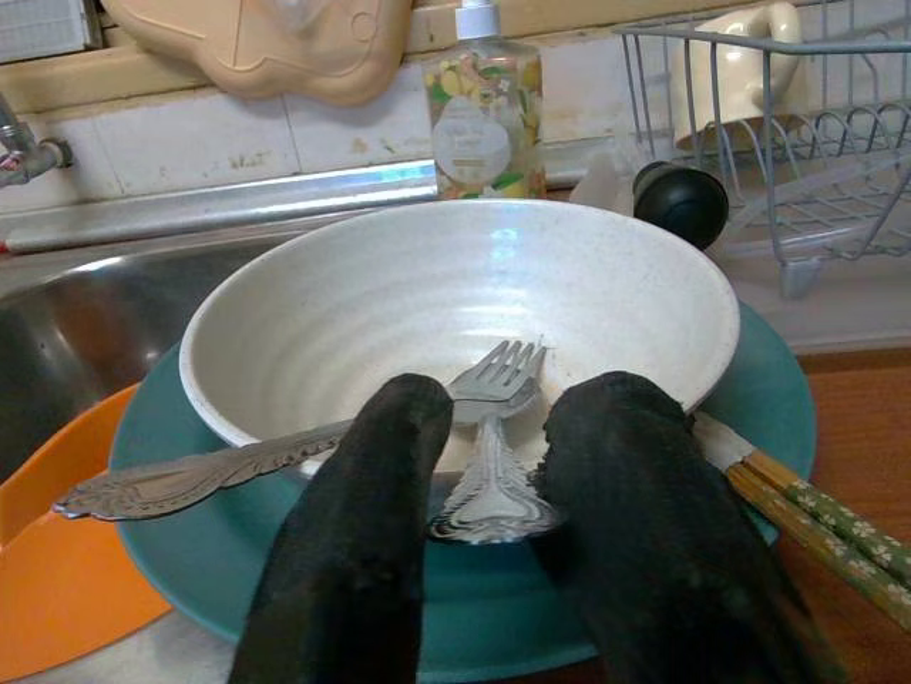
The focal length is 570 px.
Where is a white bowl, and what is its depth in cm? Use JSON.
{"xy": [387, 292], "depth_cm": 24.2}
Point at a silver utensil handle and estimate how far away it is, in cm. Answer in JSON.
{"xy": [153, 490], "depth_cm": 10.0}
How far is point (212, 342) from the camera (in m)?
0.176
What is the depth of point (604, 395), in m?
0.086
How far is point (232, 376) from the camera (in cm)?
17.6
